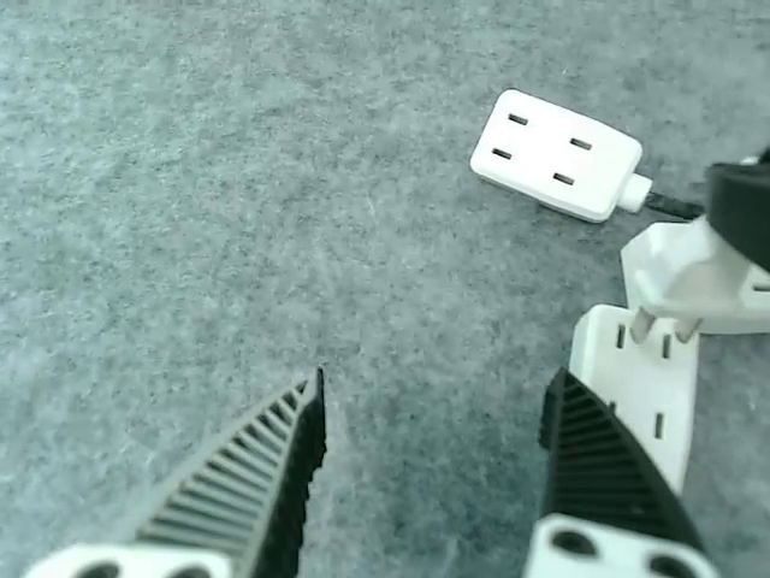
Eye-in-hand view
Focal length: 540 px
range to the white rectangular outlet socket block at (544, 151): 7.0 in
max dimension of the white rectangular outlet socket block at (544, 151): 2.2 in
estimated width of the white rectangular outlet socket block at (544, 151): 1.2 in
